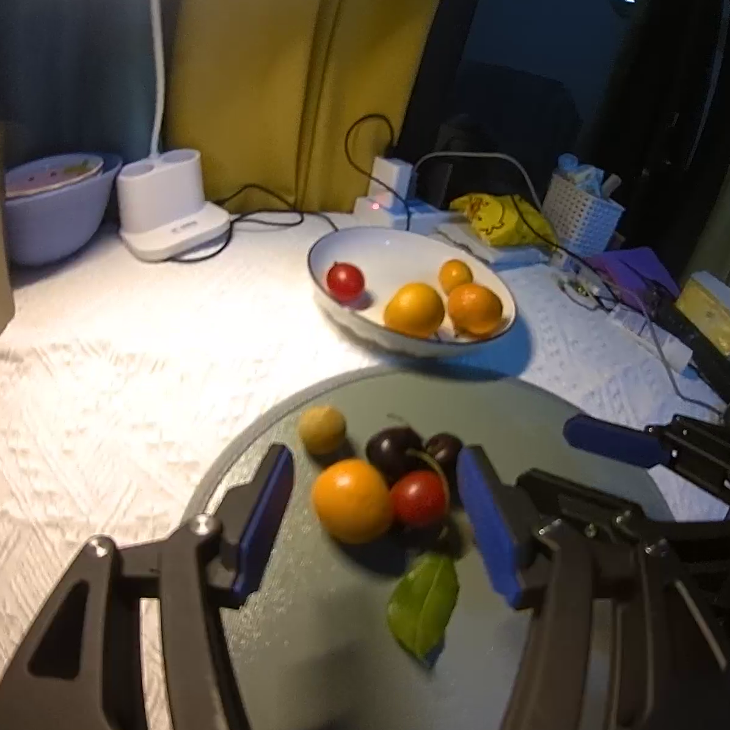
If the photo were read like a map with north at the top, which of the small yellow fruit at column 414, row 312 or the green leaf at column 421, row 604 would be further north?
the small yellow fruit
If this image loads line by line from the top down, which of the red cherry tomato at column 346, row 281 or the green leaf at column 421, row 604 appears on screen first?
the red cherry tomato
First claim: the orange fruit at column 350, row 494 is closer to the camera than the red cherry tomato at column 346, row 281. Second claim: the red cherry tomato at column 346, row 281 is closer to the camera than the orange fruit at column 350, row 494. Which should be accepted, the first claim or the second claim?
the first claim
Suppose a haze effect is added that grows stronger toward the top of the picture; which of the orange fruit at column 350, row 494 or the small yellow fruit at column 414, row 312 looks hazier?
the small yellow fruit
